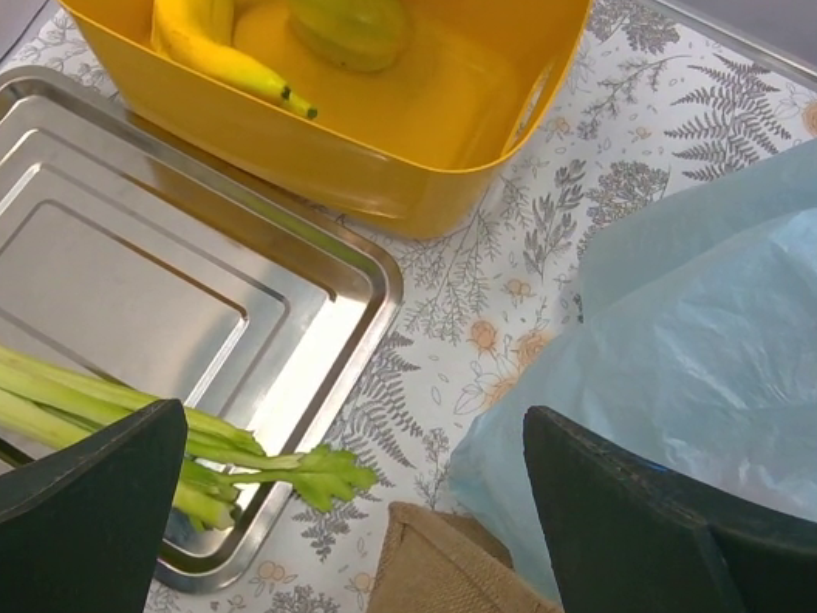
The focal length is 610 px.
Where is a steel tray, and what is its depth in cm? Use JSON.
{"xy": [54, 226], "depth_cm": 43.0}
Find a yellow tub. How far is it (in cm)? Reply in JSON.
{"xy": [406, 144], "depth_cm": 46.0}
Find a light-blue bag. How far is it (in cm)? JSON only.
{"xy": [715, 358], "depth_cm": 18.0}
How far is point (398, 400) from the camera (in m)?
0.410
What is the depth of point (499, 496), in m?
0.265
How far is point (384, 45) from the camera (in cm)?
44.3
